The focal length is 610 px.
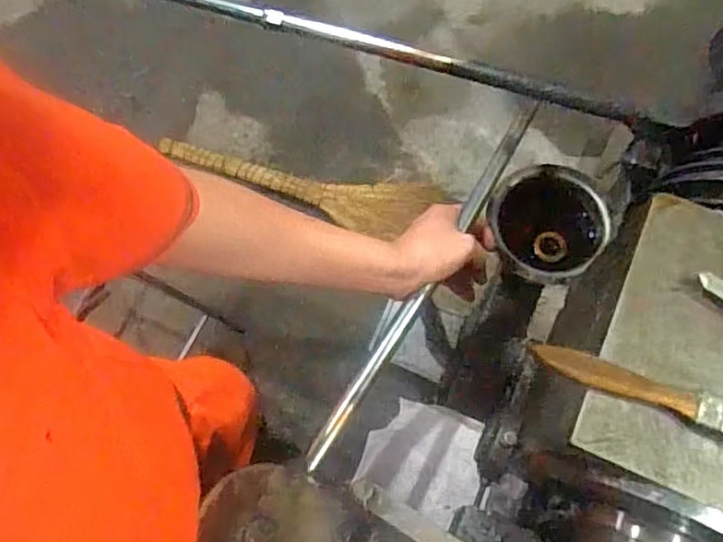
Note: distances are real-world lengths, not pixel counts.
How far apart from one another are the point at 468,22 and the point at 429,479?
1589 millimetres

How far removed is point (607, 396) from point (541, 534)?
181mm

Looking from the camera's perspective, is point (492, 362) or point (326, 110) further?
point (326, 110)

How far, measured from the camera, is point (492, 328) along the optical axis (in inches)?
26.76

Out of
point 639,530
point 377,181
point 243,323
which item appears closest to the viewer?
point 639,530

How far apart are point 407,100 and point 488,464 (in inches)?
53.19

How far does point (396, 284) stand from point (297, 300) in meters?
0.898

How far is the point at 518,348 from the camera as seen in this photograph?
0.666 meters

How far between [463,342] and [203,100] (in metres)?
1.206

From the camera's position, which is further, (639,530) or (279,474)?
(279,474)

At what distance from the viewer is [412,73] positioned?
5.329 ft

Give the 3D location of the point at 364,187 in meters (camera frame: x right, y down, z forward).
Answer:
(0.008, -0.210, 1.541)

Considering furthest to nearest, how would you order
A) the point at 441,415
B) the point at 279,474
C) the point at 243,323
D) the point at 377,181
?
the point at 377,181 → the point at 243,323 → the point at 441,415 → the point at 279,474

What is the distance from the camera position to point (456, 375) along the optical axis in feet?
2.306

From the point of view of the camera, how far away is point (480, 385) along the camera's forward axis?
2.263 ft

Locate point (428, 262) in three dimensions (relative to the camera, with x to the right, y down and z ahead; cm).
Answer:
(5.5, -0.7, 51.0)

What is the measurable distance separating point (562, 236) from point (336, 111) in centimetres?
107.7

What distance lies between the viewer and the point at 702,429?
33.8cm

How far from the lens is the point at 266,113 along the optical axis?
166.2cm

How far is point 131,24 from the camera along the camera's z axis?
5.045 feet

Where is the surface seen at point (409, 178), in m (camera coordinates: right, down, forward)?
(0.124, -0.238, 1.576)

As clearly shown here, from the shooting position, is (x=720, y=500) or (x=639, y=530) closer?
(x=720, y=500)

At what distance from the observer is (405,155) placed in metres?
1.584
